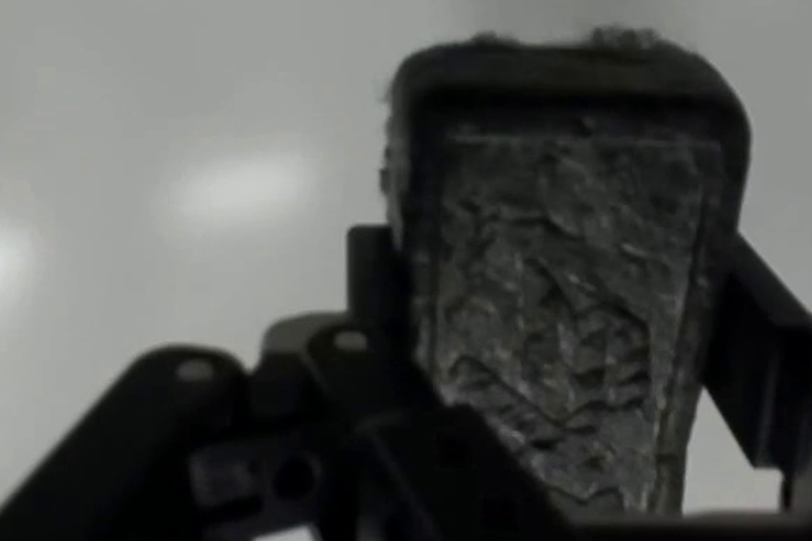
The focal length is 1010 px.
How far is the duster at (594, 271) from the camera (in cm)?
14.1
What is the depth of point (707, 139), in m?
0.136
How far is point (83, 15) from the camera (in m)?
0.337
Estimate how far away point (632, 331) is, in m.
0.145
